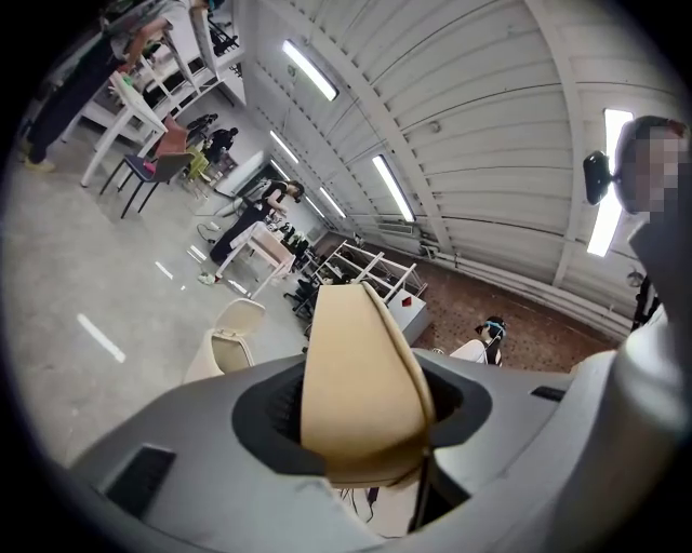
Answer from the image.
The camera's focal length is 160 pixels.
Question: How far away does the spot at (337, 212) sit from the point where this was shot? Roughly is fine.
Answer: Around 17 ft.

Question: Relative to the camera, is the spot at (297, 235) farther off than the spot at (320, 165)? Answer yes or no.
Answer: No.

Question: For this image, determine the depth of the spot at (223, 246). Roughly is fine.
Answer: Around 5 ft.

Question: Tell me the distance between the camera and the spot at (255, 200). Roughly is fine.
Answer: Around 6 ft.

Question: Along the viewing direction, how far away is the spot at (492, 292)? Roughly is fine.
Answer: Around 7 ft.

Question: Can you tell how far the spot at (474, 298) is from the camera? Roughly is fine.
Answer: Around 7 ft.

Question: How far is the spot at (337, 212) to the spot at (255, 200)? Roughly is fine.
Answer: Around 12 ft.

